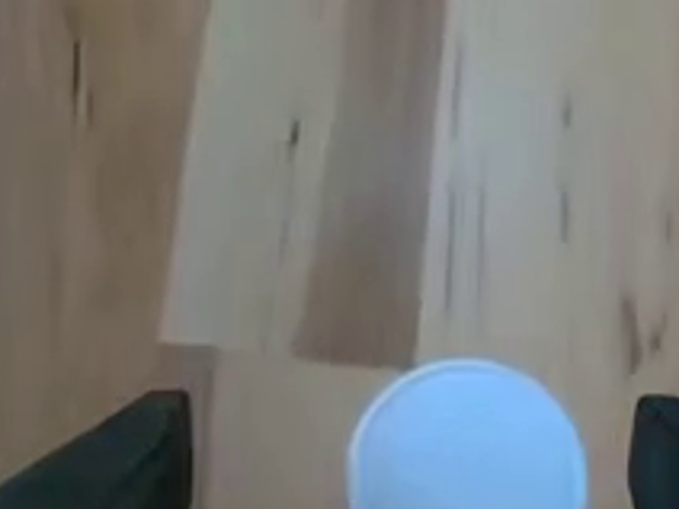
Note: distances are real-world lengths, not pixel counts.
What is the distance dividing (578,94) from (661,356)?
0.051 meters

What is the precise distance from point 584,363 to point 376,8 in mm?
78

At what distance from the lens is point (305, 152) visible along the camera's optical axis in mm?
193

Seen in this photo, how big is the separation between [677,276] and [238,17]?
95 mm

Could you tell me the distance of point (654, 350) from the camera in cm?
18.4

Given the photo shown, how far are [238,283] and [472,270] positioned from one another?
4.2 cm

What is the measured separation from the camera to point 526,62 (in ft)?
0.651

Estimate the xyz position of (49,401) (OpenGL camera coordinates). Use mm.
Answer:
(-50, -26, -180)

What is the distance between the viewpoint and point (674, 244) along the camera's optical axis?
189 mm

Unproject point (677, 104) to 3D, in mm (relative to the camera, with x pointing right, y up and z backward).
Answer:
(64, 28, -197)

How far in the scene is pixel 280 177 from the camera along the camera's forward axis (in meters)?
0.192

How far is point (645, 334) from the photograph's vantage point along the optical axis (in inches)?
7.29

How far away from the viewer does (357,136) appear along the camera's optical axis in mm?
194

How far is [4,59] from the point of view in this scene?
19.6 centimetres

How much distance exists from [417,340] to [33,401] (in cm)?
6.8

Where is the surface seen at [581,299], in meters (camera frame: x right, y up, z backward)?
(0.043, -0.008, -0.187)

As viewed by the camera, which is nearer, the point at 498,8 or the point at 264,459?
the point at 264,459

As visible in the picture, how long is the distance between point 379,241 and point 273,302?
22mm

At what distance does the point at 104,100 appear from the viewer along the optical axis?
194 millimetres
